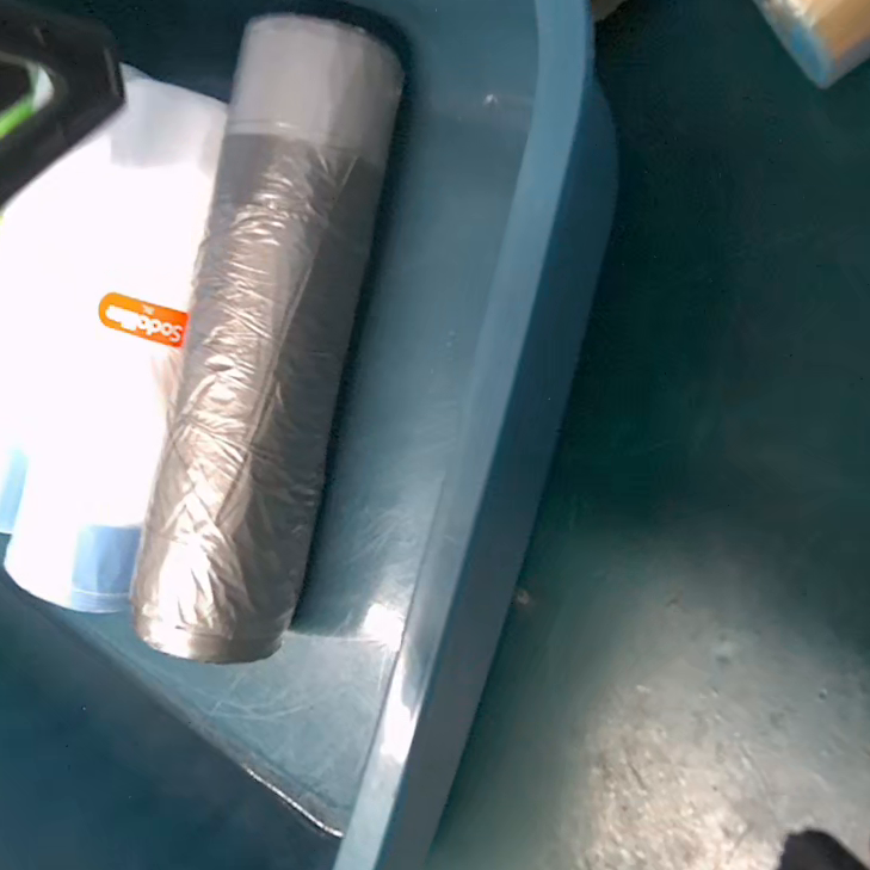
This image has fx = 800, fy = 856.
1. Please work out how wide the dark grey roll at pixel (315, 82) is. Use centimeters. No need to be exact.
about 4 centimeters
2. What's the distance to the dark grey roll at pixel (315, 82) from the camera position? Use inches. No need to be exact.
about 8 inches
